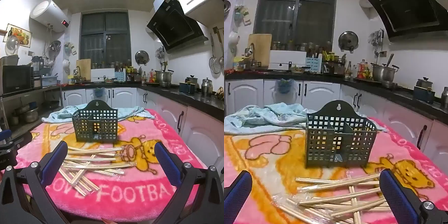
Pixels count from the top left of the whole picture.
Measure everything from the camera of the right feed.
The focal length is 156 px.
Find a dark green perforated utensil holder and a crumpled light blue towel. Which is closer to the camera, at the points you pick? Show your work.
Dark green perforated utensil holder: at (340, 138), depth ≈ 38.0 cm
Crumpled light blue towel: at (262, 119), depth ≈ 59.8 cm
Comparison: 38.0 < 59.8
Answer: dark green perforated utensil holder
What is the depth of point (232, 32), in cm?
145.1
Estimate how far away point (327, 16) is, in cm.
183.8
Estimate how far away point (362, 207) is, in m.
0.251
